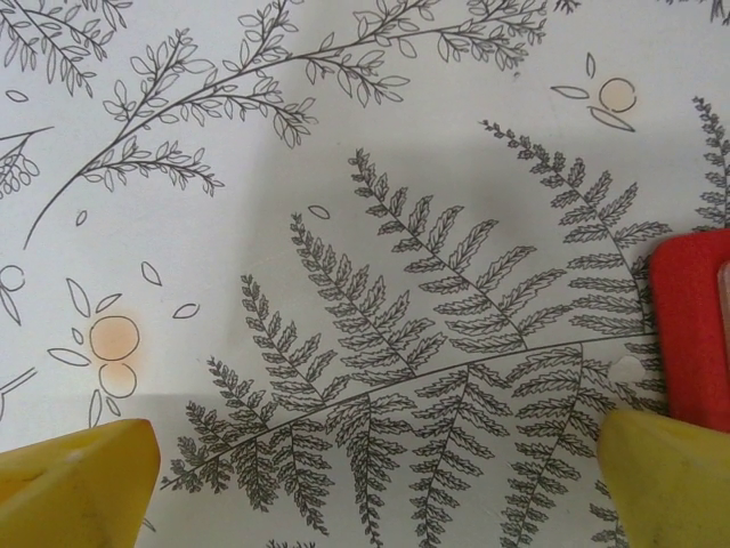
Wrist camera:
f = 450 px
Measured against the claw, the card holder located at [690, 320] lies right.
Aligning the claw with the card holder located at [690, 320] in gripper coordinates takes 62mm right and 25mm up.
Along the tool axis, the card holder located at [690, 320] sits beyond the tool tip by 6mm.
